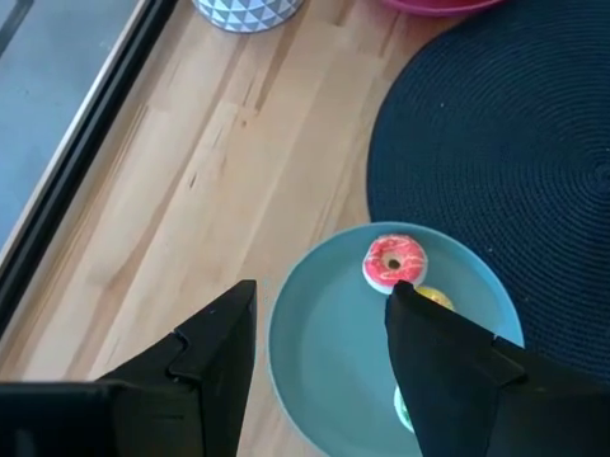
Guess how far the pink-iced donut @ x=394, y=262 is from the lens.
A: 32.6 centimetres B: 9.6 centimetres C: 17.7 centimetres D: 5.2 centimetres
A
Guess how far the spot at pixel x=325, y=173 is from the lens.
A: 59.8 centimetres B: 38.6 centimetres
B
Guess how far the spot at pixel x=491, y=243 is from the lens.
A: 72.2 centimetres B: 35.2 centimetres C: 148.2 centimetres
B
Guess how far the spot at pixel x=414, y=178 is from the lens.
A: 99.1 centimetres B: 23.0 centimetres C: 37.5 centimetres D: 60.9 centimetres
C
Guess how far the spot at pixel x=384, y=354 is from the lens.
A: 33.3 centimetres B: 58.6 centimetres
A
Guess how far the spot at pixel x=576, y=348 is from the lens.
A: 20.3 centimetres B: 32.1 centimetres
B
